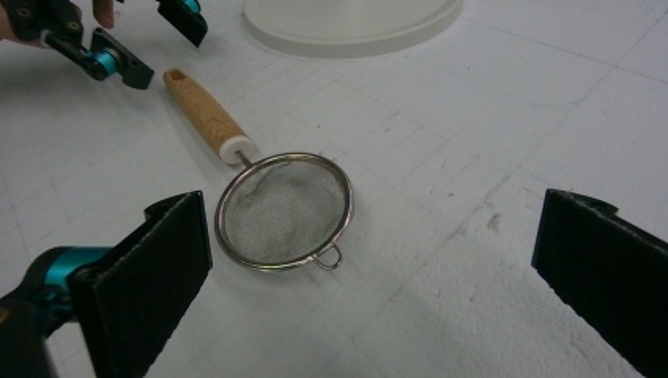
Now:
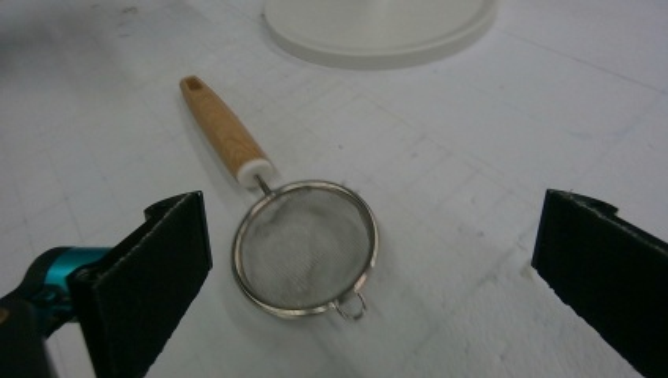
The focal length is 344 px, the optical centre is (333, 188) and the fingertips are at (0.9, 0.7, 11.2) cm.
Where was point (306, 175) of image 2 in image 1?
[285, 150]
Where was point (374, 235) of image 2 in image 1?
[348, 196]
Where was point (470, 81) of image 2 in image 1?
[439, 63]
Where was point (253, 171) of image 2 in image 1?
[235, 147]
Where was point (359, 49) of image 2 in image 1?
[335, 39]
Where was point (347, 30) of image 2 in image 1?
[323, 23]
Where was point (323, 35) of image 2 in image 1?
[301, 28]
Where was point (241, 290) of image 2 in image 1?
[226, 252]
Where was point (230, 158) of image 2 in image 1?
[213, 136]
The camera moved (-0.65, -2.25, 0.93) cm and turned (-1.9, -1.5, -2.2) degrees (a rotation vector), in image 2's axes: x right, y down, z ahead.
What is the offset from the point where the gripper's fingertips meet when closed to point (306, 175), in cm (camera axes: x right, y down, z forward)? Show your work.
Match in image 1: (285, 150)
Lens distortion: small
Without the rotation = (285, 150) rotated by (1.9, 1.5, 2.2) degrees = (296, 137)
Shift in y = 137 − 175 = -38 px
Pixels from centre = 137 − 188 = -51 px
Depth = (focal length × move down − pixels from centre × move ahead) / shift = (344 × (-2.25) − (-51) × 0.93) / (-38) = (-774 − (-47.43)) / (-38) = -726.57 / (-38) = 19.1 cm
Right of the camera = (x − centre x) × depth / focal length = (306 − 333) × 19.1 / 344 = -1.5 cm
Down from the camera = (y − centre y) × depth / focal length = (175 − 188) × 19.1 / 344 = -0.7 cm
From the fingertips = (right, down, depth) − fingertips = (-1.5, -0.7, 19.1) − (0.9, 0.7, 11.2) = (-2.4, -1.4, 7.9) cm
Would closing now pinch that exact spot? no
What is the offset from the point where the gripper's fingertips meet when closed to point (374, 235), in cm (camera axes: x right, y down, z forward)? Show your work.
Match in image 1: (348, 196)
Lens distortion: small
Without the rotation = (348, 196) rotated by (1.9, 1.5, 2.2) degrees = (357, 185)
Shift in y = 185 − 235 = -50 px
Pixels from centre = 185 − 188 = -3 px
Depth = (focal length × move down − pixels from centre × move ahead) / shift = (344 × (-2.25) − (-3) × 0.93) / (-50) = (-774 − (-2.79)) / (-50) = -771.21 / (-50) = 15.4 cm
Right of the camera = (x − centre x) × depth / focal length = (374 − 333) × 15.4 / 344 = 1.8 cm
Down from the camera = (y − centre y) × depth / focal length = (235 − 188) × 15.4 / 344 = 2.1 cm
From the fingertips = (right, down, depth) − fingertips = (1.8, 2.1, 15.4) − (0.9, 0.7, 11.2) = (0.9, 1.4, 4.2) cm
Would closing now pinch that exact spot? no
